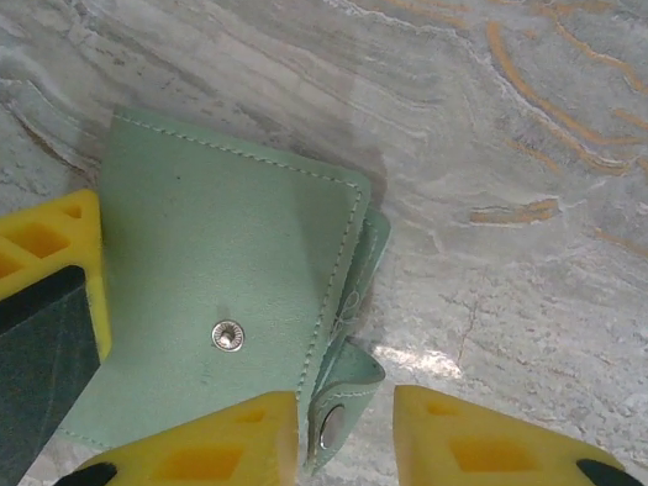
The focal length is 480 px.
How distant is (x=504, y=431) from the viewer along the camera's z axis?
0.236 ft

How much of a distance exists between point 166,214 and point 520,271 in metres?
0.100

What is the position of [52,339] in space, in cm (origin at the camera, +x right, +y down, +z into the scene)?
(-5.3, 1.9, 9.7)

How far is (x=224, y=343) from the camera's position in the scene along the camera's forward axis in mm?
136

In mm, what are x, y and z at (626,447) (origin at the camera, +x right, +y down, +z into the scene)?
(94, 63, 147)

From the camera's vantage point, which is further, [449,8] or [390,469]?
[390,469]

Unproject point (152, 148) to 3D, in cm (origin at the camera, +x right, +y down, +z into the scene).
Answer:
(-4.5, -2.5, 12.9)

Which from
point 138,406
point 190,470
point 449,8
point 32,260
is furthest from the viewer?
point 138,406

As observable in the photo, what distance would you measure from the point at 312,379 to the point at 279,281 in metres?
0.029

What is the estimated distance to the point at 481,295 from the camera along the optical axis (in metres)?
0.139

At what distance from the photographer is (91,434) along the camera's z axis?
0.150m

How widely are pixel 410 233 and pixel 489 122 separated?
0.037 m

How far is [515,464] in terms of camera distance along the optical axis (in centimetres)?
7.0

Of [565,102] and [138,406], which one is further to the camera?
[138,406]

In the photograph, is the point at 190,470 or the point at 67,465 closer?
the point at 190,470

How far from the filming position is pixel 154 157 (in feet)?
0.422

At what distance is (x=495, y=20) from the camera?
0.119 m

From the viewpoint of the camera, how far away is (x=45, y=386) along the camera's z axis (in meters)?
0.102

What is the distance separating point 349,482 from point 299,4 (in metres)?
0.148

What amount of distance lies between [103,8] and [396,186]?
0.094m

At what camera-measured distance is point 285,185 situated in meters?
0.126

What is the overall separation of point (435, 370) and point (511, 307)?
3.0 centimetres

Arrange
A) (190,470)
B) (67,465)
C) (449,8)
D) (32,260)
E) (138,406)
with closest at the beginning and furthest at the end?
1. (190,470)
2. (32,260)
3. (449,8)
4. (138,406)
5. (67,465)
